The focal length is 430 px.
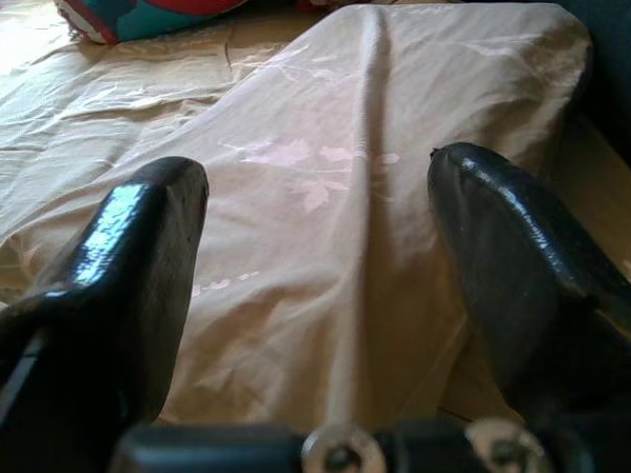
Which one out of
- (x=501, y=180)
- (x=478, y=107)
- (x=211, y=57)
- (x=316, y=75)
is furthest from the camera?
(x=211, y=57)

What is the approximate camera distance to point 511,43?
447mm

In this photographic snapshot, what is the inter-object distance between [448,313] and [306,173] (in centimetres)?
15.8

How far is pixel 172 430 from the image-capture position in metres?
0.047

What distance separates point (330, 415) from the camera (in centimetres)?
20.6

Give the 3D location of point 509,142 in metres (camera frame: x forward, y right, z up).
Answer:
(0.357, 0.169, 0.081)

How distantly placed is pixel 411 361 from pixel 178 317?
0.185 meters

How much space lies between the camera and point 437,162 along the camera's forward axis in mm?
94

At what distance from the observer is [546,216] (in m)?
0.063

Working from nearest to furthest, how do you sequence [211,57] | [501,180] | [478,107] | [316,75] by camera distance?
[501,180], [478,107], [316,75], [211,57]

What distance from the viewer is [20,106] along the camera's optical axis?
75.0 centimetres

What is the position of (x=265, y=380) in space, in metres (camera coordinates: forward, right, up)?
(0.226, -0.026, -0.077)

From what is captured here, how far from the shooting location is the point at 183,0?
82.0cm

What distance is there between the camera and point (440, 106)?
0.384 m

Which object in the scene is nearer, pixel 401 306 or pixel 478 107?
pixel 401 306

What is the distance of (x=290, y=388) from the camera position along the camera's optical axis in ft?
0.716

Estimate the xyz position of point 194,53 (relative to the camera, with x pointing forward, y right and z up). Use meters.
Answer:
(0.818, -0.238, 0.363)

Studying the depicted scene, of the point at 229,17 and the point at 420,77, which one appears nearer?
the point at 420,77

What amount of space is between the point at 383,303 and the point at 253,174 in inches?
7.04

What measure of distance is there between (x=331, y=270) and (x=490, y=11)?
46.6cm

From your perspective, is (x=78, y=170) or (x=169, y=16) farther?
(x=169, y=16)

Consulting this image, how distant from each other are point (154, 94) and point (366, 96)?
47.1 centimetres

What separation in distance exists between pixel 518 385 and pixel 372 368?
154 mm
